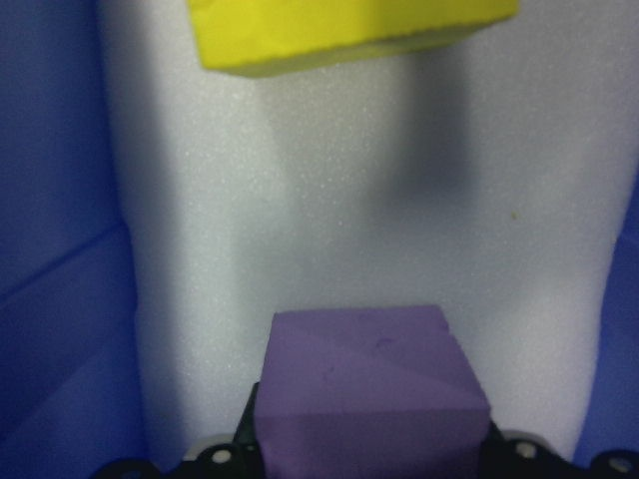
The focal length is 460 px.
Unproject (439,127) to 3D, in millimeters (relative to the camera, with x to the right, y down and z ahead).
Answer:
(37, -36, 146)

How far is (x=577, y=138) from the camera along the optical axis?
0.477 feet

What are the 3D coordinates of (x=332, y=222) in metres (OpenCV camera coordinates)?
(0.003, -0.006, 0.155)

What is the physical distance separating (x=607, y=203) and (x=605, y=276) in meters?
0.026

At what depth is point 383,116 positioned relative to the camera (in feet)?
0.476

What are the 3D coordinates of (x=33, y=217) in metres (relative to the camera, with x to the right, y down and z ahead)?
(-0.072, -0.006, 0.114)

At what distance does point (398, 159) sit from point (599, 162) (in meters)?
0.064

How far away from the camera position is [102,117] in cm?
14.3

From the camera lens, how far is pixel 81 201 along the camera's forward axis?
134 mm

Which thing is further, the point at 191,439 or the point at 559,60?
the point at 191,439

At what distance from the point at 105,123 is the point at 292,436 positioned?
10.9cm

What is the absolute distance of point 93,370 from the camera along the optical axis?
141 mm

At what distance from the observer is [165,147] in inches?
5.82

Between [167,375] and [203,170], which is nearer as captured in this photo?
[203,170]

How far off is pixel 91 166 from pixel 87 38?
3.7 centimetres

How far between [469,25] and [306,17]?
31mm

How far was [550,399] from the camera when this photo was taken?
0.173 metres

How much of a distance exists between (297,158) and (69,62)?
6.9 centimetres

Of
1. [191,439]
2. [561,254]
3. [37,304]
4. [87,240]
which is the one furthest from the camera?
[191,439]

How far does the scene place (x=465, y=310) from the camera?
16.3cm

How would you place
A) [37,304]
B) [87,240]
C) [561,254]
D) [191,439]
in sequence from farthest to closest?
[191,439]
[561,254]
[87,240]
[37,304]

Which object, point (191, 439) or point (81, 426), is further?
point (191, 439)

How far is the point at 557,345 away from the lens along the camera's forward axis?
0.167 metres
